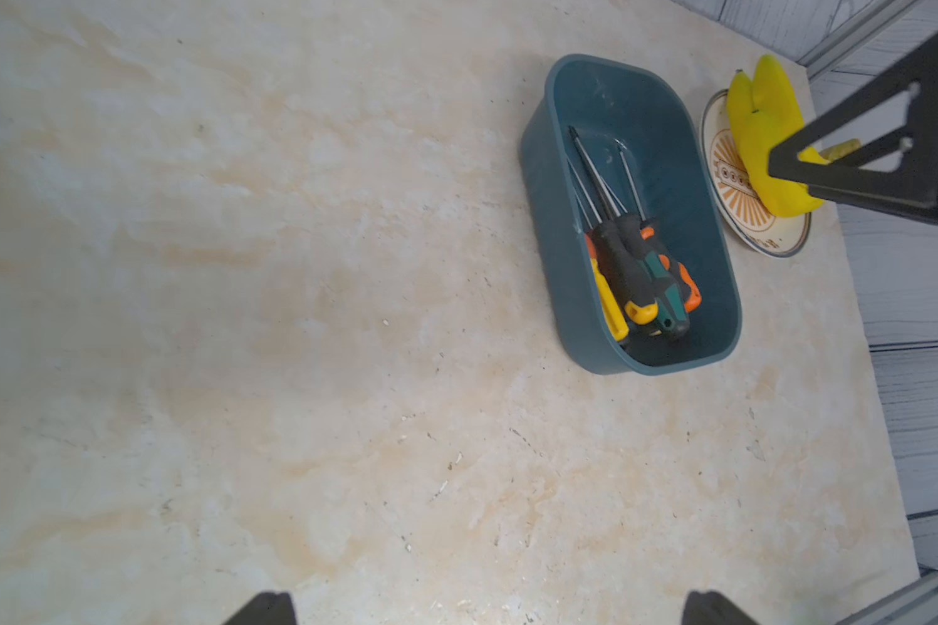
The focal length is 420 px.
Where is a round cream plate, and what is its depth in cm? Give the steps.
Location: (772, 234)
Edges: (702, 119), (791, 255)
Apparent size = √((791 − 702)² + (255 − 119)²) = 163 px
Real size ≈ 18.6 cm
Distance = focal length × real size ÷ apparent size = 420 × 18.6 ÷ 163 = 47.9 cm
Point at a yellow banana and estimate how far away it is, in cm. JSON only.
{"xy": [764, 131], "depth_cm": 45.7}
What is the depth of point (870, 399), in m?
0.560
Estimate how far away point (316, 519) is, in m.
0.253
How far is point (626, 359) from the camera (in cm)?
29.6
